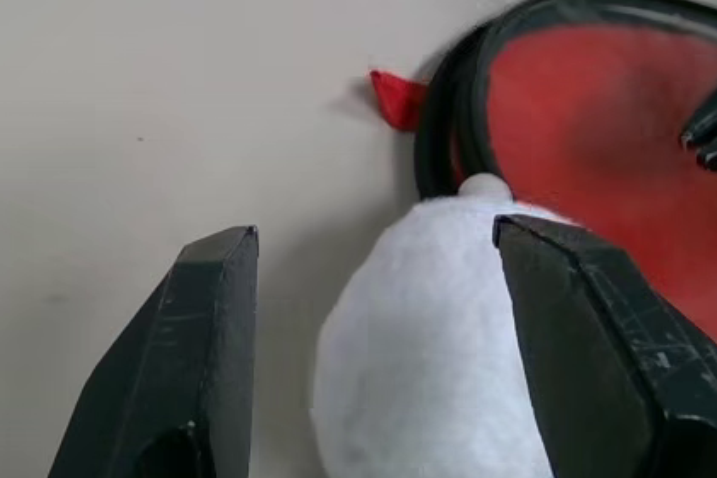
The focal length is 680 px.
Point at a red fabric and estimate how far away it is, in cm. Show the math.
Pixel: (399, 96)
Edges: (376, 96), (422, 108)
Apparent span = sqrt((422 - 376)^2 + (108 - 96)^2) = 48 px
Real span ≈ 1.7 cm
Distance from the camera = focal length * real span / apparent span = 680 * 1.7 / 48 = 24.1 cm
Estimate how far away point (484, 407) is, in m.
0.127
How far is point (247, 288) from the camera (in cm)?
9.0
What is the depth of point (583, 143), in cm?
22.4
